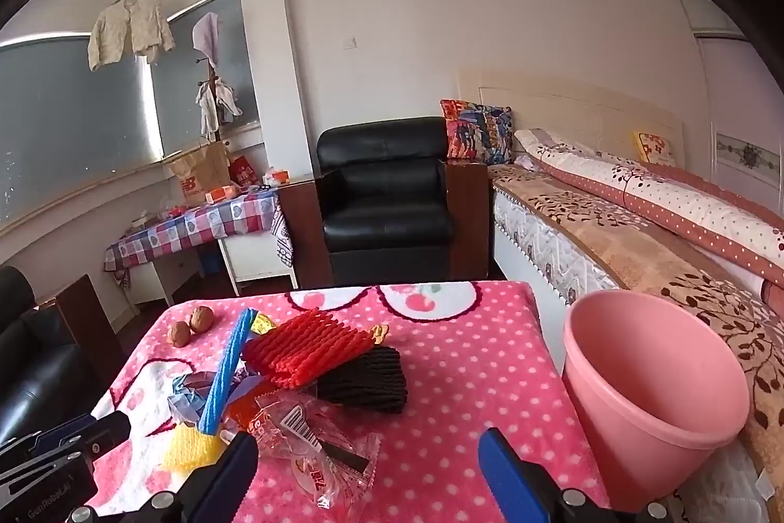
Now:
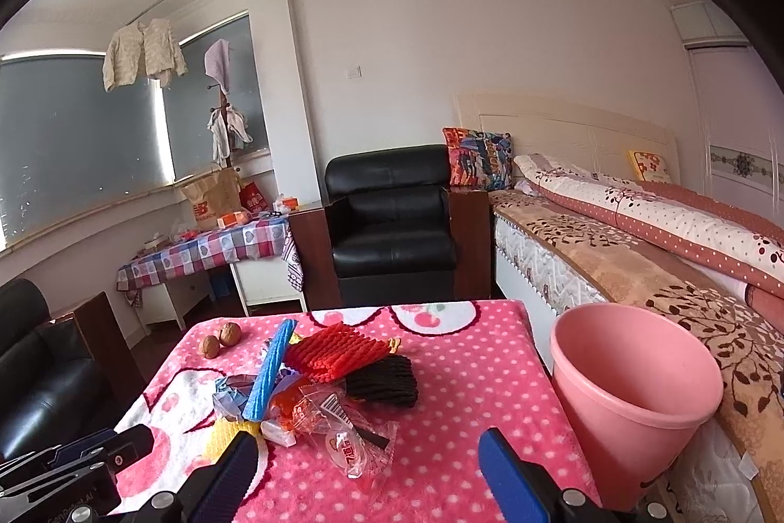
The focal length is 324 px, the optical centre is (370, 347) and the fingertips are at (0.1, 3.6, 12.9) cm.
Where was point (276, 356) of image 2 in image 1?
[230, 357]
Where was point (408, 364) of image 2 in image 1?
[396, 357]
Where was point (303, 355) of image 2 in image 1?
[265, 353]
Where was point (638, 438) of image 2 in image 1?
[658, 453]
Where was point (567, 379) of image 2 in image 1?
[585, 383]
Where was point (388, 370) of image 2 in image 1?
[371, 367]
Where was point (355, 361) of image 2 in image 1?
[328, 359]
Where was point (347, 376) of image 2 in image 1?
[319, 378]
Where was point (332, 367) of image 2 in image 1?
[297, 371]
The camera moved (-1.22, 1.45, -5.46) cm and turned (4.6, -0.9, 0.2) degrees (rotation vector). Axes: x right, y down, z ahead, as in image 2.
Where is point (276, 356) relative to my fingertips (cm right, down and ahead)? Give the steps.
Same point in image 1: (230, 357)
Lens distortion: too large to triangulate
Depth by eye ≈ 25.0 cm
Right of the camera ≈ -7.5 cm
Down from the camera ≈ 0.7 cm
Offset = (right, down, depth) - fingertips = (-7.5, 0.7, 25.0) - (0.1, 3.6, 12.9) = (-7.6, -2.9, 12.1) cm
Would closing now pinch that exact spot? no
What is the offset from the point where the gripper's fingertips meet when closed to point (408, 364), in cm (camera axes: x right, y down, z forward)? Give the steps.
Same point in image 1: (396, 357)
Lens distortion: small
With the camera's turn undone = (396, 357) rotated by (-4.6, 0.9, -0.2) degrees = (401, 383)
Shift in y = 383 - 364 = 19 px
Pixels from centre = 383 - 347 = 36 px
Depth = (focal length · move down - pixels from centre · move ahead) / shift = (324 · 1.45 - 36 · (-5.46)) / 19 = (469.8 - (-196.56)) / 19 = 666.36 / 19 = 35.1 cm
Right of the camera = (x - centre x) · depth / focal length = (408 - 370) · 35.1 / 324 = 4.1 cm
Down from the camera = (y - centre y) · depth / focal length = (364 - 347) · 35.1 / 324 = 1.8 cm
Offset = (right, down, depth) - fingertips = (4.1, 1.8, 35.1) - (0.1, 3.6, 12.9) = (4.0, -1.8, 22.2) cm
Would closing now pinch that exact spot? no
